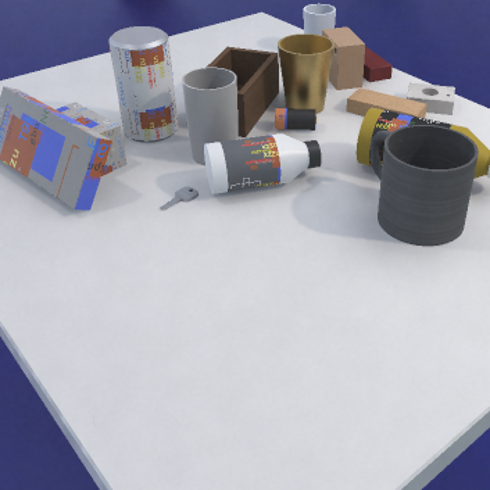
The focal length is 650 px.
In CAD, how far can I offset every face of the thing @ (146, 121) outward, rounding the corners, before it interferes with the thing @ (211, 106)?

0.04 m.

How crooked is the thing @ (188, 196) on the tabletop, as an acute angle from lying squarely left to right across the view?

46 deg.

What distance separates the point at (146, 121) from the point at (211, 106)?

0.11 m.

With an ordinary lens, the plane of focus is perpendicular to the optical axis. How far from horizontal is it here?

52 deg.

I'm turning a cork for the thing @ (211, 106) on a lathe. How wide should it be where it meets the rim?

0.06 m.

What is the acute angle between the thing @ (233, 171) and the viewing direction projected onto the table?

79 deg.

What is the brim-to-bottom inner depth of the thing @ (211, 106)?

0.09 m.

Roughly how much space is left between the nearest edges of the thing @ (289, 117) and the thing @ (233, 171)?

0.08 m.

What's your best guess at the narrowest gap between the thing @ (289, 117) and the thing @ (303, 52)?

0.02 m.

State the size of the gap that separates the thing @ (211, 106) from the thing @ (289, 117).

0.06 m.

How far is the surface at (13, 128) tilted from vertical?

32 deg.

